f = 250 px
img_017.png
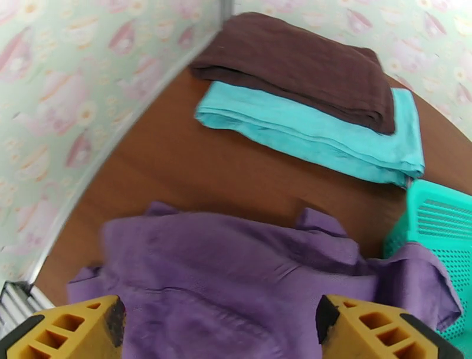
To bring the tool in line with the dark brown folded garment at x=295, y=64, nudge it right.
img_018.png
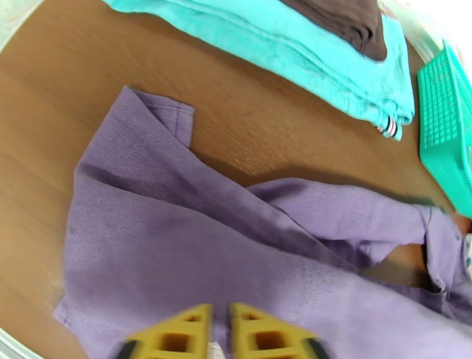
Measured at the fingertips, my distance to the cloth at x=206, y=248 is 6.4 centimeters.
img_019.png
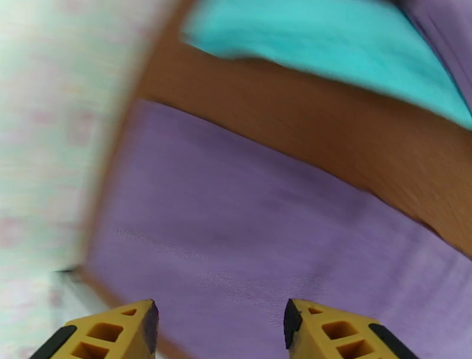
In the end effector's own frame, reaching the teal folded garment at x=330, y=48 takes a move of 7.8 centimeters to the right, 10.7 centimeters up and 12.5 centimeters forward.
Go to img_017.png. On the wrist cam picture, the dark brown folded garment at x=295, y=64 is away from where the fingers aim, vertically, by 9.6 centimeters up.
